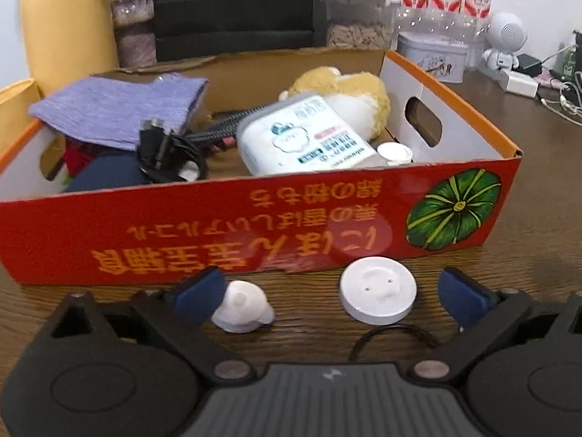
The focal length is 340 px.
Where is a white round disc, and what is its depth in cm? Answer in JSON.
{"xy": [377, 293], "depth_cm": 16.8}
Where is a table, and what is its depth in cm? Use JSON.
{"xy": [561, 180], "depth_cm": 28.5}
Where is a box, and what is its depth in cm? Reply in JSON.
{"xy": [241, 226], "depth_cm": 15.2}
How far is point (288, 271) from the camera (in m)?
0.18
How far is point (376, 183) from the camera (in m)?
0.15
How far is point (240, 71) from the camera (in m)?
0.32
